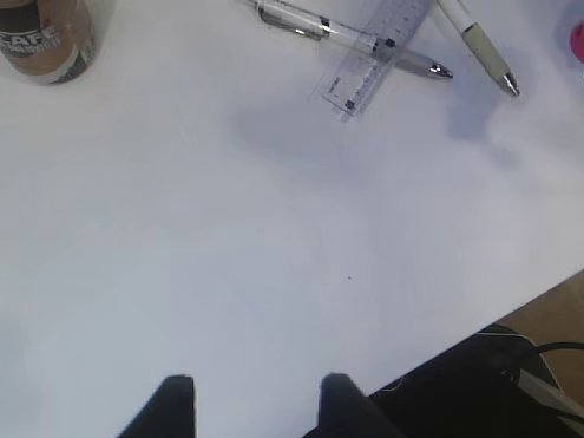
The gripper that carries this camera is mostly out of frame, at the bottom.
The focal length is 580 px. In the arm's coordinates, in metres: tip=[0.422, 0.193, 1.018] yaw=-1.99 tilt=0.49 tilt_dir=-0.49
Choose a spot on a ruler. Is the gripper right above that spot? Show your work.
Ruler: at (348, 87)
Where the gripper would land: (235, 361)
Gap right in the picture ≈ 0.073 m
Gap up in the picture ≈ 0.180 m
Picture right, in the arm's axes = (cos(yaw), sin(yaw)) = (cos(-1.99), sin(-1.99)) = (-0.407, -0.913)
Picture up, in the arm's axes = (-sin(yaw), cos(yaw)) = (0.913, -0.407)
Move = gap right * picture right + gap up * picture up = 0.073 * (-0.407, -0.913) + 0.180 * (0.913, -0.407) = (0.135, -0.140) m
Target = tip + move = (0.422, 0.193) + (0.135, -0.140) = (0.557, 0.053) m
Length of the move = sqrt(0.135^2 + (-0.140)^2) = 0.194 m
Lined up (within 0.02 m)? 0.194 >= 0.02, so no
